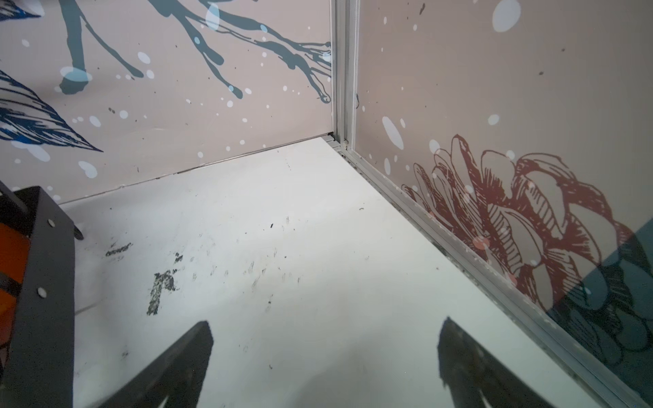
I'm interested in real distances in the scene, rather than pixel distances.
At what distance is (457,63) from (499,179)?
0.13m

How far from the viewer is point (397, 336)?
0.19 m

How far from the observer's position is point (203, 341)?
0.292 feet

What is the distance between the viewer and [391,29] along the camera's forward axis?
12.67 inches

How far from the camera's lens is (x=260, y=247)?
0.27 meters

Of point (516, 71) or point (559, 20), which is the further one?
point (516, 71)

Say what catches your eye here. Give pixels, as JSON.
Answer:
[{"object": "orange bowl", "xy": [10, 261]}, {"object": "rack wall", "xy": [43, 282]}]

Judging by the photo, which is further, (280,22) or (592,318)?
(280,22)

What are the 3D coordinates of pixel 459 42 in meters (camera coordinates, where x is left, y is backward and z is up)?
(-0.143, -0.243, 0.157)

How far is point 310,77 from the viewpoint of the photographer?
1.459 feet

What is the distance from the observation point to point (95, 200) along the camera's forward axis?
345 millimetres

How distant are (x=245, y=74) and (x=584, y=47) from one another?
41.6 centimetres

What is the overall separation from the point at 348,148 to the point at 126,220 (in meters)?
0.41

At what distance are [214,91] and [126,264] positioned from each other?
0.918 feet

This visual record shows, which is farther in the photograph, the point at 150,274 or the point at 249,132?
the point at 249,132

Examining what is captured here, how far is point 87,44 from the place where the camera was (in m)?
0.31

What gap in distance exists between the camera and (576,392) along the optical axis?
161 mm

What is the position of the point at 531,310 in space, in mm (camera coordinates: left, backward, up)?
(-219, -243, -109)
